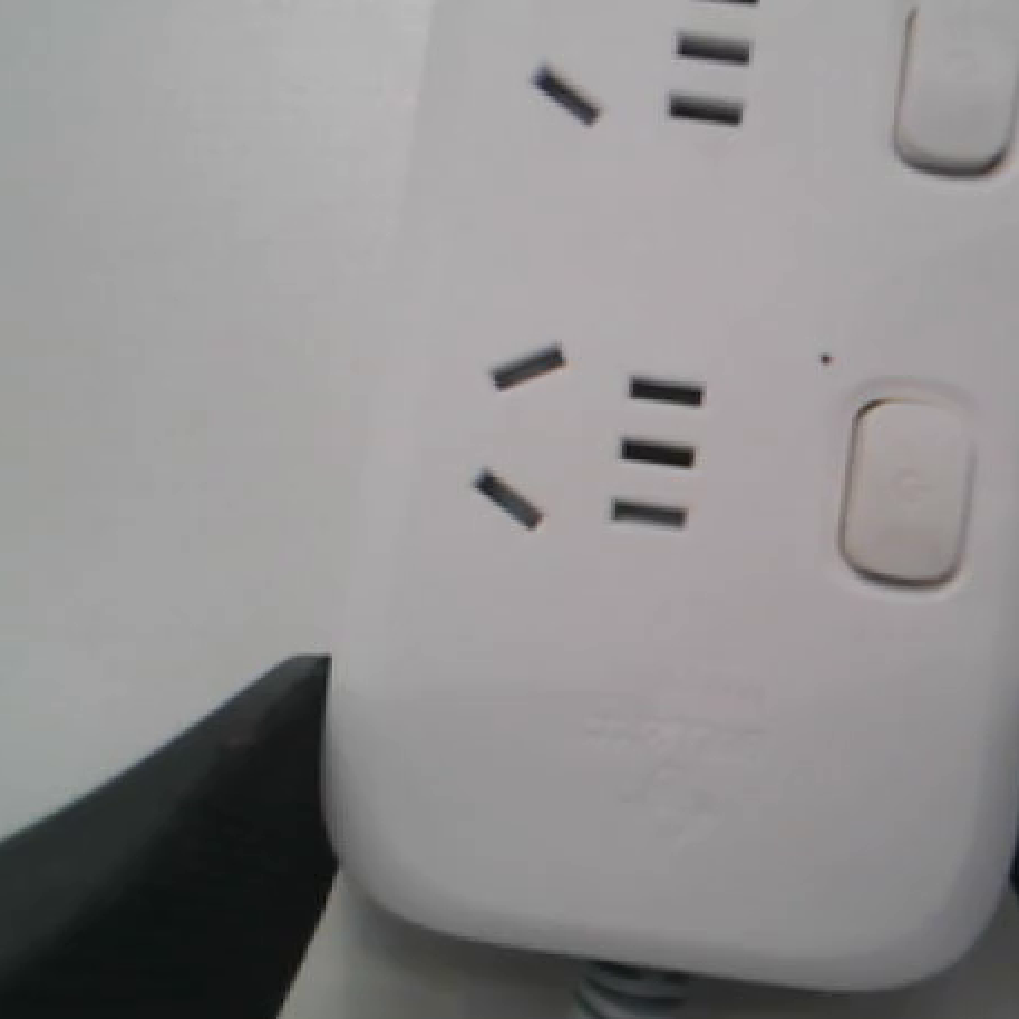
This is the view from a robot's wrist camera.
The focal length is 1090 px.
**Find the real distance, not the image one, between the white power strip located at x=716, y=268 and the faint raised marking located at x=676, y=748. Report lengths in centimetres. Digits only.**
4.9

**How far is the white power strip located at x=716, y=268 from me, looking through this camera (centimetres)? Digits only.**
11.3

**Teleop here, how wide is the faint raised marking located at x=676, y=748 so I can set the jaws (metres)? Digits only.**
0.014

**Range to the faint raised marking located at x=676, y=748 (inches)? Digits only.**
4.3

